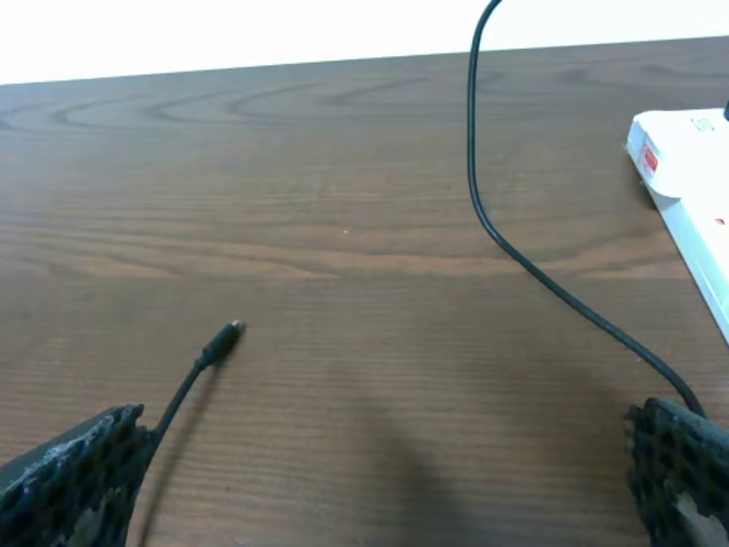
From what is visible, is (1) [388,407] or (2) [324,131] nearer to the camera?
(1) [388,407]

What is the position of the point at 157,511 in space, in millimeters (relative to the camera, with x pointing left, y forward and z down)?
(87, 207, 99)

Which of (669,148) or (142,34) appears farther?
(142,34)

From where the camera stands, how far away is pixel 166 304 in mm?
300

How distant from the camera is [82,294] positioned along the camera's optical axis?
318 millimetres

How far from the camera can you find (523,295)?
266 mm

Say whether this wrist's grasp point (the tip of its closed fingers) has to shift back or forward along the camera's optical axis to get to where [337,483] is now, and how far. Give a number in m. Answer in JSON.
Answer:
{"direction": "forward", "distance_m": 0.111}

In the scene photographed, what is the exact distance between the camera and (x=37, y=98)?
23.14 inches

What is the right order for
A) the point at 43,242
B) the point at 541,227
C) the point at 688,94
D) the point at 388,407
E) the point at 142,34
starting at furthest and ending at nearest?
the point at 142,34
the point at 688,94
the point at 43,242
the point at 541,227
the point at 388,407

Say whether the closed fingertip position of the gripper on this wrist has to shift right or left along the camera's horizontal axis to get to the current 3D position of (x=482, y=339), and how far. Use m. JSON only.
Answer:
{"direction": "right", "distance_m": 0.058}

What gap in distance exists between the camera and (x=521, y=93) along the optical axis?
43.5cm

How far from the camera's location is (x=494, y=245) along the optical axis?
0.298m

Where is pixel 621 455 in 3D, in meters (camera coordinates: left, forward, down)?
(-0.105, 0.197, 0.074)

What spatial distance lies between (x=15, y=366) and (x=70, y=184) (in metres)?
0.200

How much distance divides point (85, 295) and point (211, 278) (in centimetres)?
8.3

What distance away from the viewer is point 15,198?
0.420 metres

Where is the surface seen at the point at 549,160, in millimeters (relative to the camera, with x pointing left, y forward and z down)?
(-134, 354, -82)

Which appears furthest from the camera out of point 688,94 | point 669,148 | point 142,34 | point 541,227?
point 142,34

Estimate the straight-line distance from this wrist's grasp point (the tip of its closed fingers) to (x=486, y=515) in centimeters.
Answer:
11.9

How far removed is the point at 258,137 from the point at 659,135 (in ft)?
1.025

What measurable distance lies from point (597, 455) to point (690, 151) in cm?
17.3

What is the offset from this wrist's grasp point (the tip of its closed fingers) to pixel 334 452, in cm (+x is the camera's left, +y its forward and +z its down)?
(1.5, 12.1, 4.4)

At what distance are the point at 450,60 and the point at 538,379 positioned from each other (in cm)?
39.3

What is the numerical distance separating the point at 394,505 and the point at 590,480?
7.8 cm

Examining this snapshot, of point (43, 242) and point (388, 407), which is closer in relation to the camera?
point (388, 407)

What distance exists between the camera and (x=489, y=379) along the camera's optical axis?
231mm

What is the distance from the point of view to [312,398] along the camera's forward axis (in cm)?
23.7
